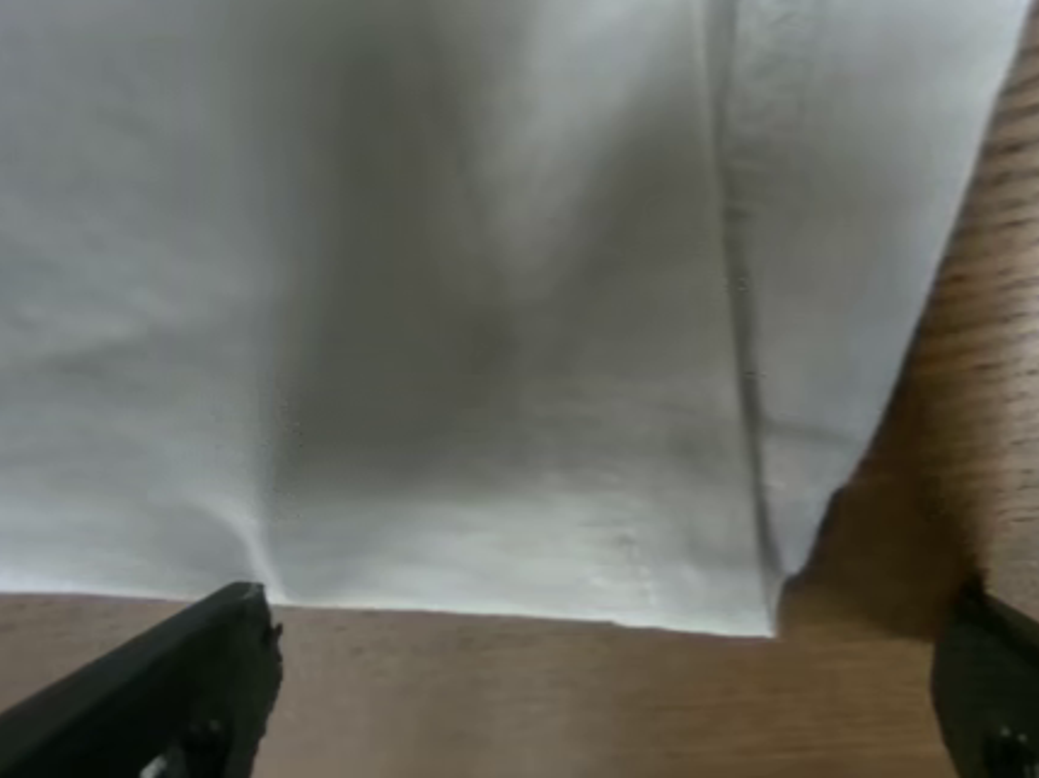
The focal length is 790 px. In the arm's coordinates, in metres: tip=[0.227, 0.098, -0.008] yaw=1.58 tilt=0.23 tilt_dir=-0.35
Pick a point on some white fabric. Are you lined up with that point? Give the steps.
White fabric: at (395, 233)
Spot straight below the gripper: (606, 589)
Error right in the picture ≈ -0.019 m
Error up in the picture ≈ 0.051 m
Picture right, in the arm's axes = (cos(yaw), sin(yaw)) = (cos(1.58), sin(1.58)) = (-0.009, 1.000)
Picture up, in the arm's axes = (-sin(yaw), cos(yaw)) = (-1.000, -0.009)
Move = error right · picture right + error up · picture up = -0.019 · (-0.009, 1.000) + 0.051 · (-1.000, -0.009) = (-0.051, -0.019) m
Goal = tip + move = (0.227, 0.098) + (-0.051, -0.019) = (0.176, 0.079) m
Distance to move = √((-0.051)² + (-0.019)²) = 0.054 m
Lined up (within 0.02 m)? 0.054 ≥ 0.02, so no
